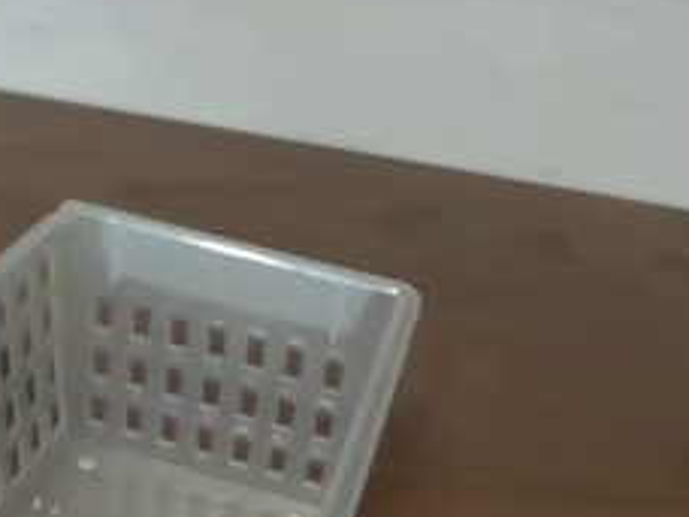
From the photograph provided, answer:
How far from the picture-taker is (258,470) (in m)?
0.347

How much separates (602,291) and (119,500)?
28.2 cm

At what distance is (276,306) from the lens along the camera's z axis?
1.028 ft

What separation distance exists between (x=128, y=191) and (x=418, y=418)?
0.720 feet

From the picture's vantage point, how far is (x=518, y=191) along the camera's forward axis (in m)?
0.603

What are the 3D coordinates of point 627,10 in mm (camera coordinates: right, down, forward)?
(161, -141, 562)

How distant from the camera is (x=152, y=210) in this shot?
0.510 m

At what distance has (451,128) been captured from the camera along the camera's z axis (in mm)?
606

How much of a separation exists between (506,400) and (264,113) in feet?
0.896

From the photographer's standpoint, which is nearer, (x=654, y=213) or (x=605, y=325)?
(x=605, y=325)

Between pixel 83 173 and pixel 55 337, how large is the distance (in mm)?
223

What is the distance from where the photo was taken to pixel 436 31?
0.577 meters

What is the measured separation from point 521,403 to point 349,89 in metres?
0.257

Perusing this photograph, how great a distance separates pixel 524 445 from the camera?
0.391 meters

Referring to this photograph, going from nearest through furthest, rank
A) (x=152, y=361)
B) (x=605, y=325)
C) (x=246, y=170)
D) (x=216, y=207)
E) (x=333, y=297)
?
(x=333, y=297)
(x=152, y=361)
(x=605, y=325)
(x=216, y=207)
(x=246, y=170)

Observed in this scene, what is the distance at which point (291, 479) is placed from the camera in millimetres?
343

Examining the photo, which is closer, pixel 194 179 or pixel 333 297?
pixel 333 297

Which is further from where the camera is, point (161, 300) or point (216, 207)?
point (216, 207)

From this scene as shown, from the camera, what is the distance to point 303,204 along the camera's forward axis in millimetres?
543

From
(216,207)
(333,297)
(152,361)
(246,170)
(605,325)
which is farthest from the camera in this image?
(246,170)

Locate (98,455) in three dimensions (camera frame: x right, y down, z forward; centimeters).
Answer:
(-8.9, 7.1, 35.1)

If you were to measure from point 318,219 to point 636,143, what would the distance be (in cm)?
21.0

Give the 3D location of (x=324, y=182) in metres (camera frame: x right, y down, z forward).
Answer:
(-0.011, -0.043, 0.570)
